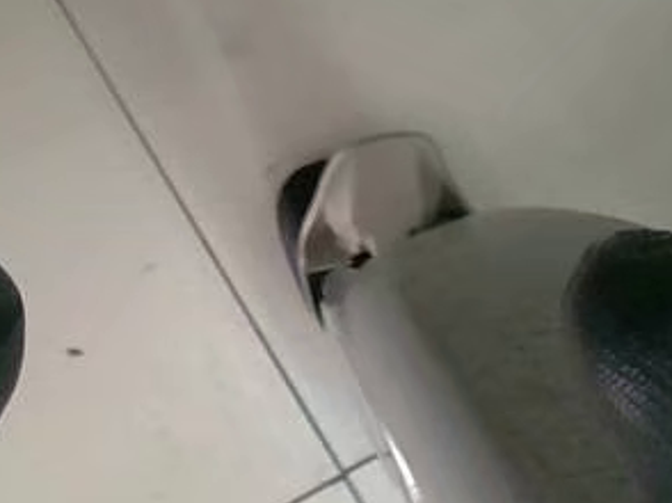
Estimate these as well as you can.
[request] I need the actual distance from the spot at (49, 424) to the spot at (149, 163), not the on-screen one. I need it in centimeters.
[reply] About 19.4 centimeters apart.
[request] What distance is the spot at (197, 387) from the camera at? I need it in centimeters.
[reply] That's 63.2 centimeters.
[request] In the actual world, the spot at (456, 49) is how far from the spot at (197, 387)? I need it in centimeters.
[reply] Straight line: 28.3 centimeters.
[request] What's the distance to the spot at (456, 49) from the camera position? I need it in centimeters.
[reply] Its depth is about 61.6 centimeters.
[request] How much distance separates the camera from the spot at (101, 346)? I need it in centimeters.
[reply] About 62.6 centimeters.
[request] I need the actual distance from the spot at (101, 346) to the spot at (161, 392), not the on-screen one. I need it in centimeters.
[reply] About 5.1 centimeters apart.
